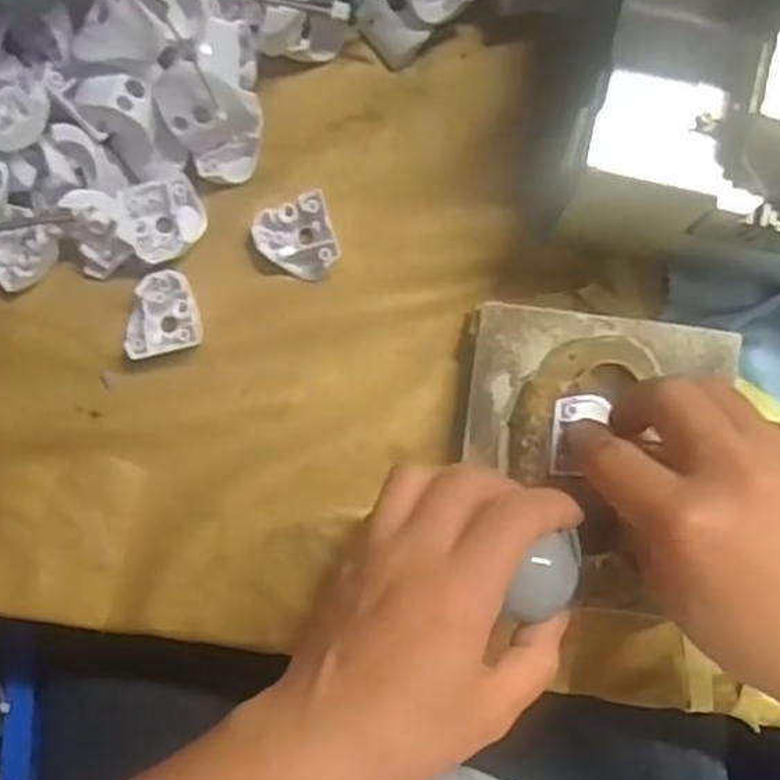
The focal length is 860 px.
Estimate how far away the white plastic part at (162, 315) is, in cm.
35.5
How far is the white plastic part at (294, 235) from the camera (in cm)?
35.6
